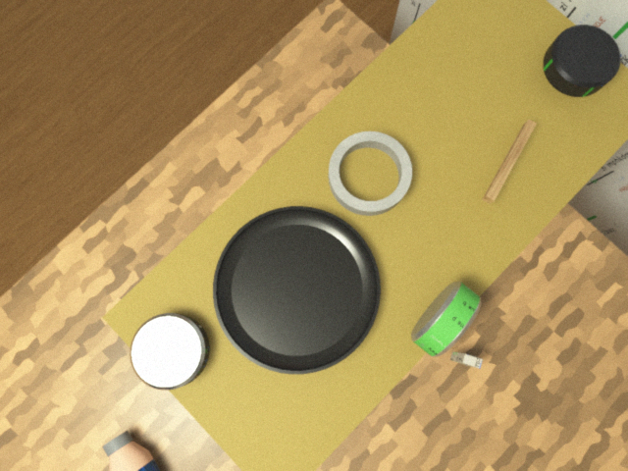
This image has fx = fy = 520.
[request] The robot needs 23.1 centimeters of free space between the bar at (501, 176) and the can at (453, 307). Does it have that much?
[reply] no
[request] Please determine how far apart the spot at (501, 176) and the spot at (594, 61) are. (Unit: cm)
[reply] 18.3
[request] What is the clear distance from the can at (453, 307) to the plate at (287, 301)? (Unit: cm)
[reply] 4.4
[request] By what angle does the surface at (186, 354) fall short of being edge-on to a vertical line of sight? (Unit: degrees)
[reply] 90
